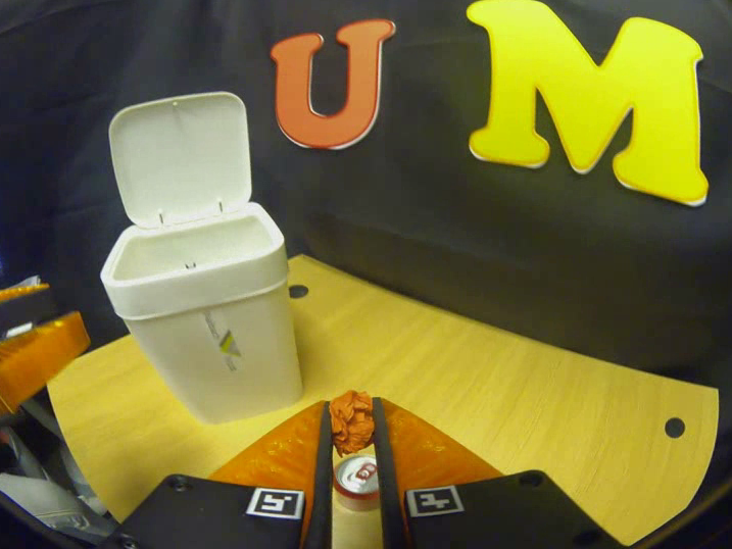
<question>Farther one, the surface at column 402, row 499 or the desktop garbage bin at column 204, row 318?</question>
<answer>The desktop garbage bin at column 204, row 318</answer>
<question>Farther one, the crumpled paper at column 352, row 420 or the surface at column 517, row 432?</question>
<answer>The surface at column 517, row 432</answer>
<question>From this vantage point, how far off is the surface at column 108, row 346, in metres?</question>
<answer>0.520 metres</answer>
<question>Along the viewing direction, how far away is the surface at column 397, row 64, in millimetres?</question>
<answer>431 millimetres</answer>
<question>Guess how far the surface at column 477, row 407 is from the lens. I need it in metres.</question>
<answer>0.440 metres</answer>
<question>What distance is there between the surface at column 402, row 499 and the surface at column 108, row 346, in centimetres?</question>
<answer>72.3 centimetres</answer>
